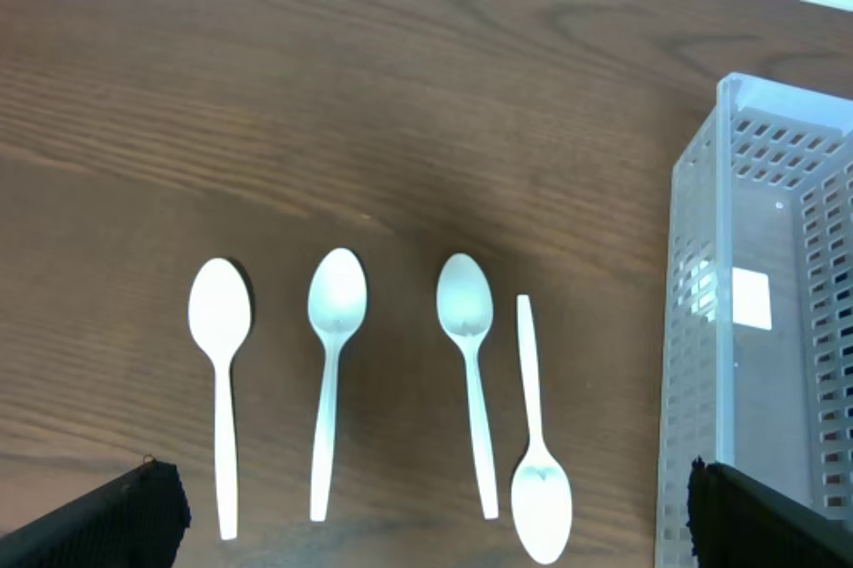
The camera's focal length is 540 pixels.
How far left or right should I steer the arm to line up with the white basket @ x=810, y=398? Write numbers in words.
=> two hundred sixty-one millimetres to the right
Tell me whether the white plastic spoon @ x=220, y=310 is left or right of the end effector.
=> left
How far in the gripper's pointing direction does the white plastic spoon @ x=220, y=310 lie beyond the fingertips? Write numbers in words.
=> two hundred thirty-two millimetres
